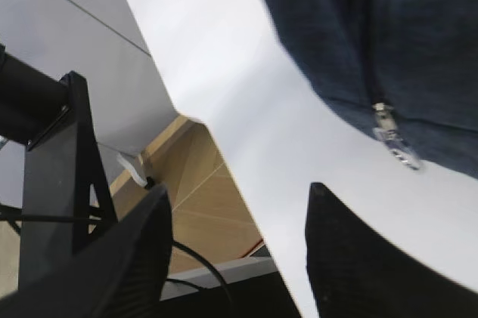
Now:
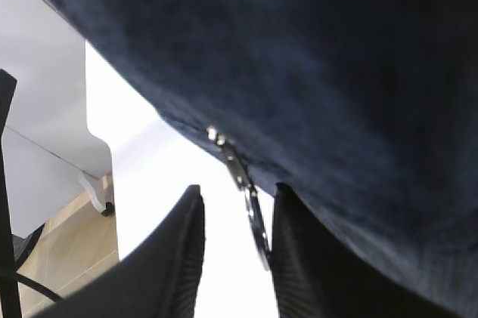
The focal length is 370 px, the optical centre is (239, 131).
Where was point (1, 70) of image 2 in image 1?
[71, 71]
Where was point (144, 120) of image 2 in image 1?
[229, 99]
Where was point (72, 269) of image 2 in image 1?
hidden
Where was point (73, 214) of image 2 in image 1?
[117, 192]
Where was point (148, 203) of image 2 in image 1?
[255, 162]
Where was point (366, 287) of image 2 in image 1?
on the gripper
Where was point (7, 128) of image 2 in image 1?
hidden
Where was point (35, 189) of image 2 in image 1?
hidden
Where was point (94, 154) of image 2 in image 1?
[128, 134]
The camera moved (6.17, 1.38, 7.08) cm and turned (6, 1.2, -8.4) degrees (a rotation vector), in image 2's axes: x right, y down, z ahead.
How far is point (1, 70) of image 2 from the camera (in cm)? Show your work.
In image 1: (71, 71)
Lens distortion: small
Without the rotation = (71, 71) rotated by (-6, -1.2, 8.4) degrees = (72, 86)
Parallax in x = 72 − 1 = 71 px
Pixels from centre = 72 − 239 = -167 px
Depth = (focal length × move right − pixels from centre × move ahead) ÷ parallax = (370 × 6.17 − (-167) × 7.08) ÷ 71 = (2282.9 − (-1182.36)) ÷ 71 = 3465.26 ÷ 71 = 48.8 cm
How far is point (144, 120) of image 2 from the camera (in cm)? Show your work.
In image 1: (229, 99)
Lens distortion: small
Without the rotation = (229, 99) rotated by (-6, -1.2, 8.4) degrees = (223, 136)
Parallax in x = 223 − 144 = 79 px
Pixels from centre = 223 − 239 = -16 px
Depth = (focal length × move right − pixels from centre × move ahead) ÷ parallax = (370 × 6.17 − (-16) × 7.08) ÷ 79 = (2282.9 − (-113.28)) ÷ 79 = 2396.18 ÷ 79 = 30.3 cm
